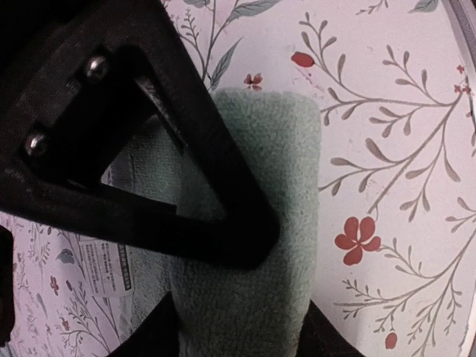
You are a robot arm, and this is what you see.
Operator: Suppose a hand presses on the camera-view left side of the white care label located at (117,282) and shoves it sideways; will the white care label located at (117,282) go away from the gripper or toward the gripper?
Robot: Toward the gripper.
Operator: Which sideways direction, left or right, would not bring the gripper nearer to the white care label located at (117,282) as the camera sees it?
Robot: Right.
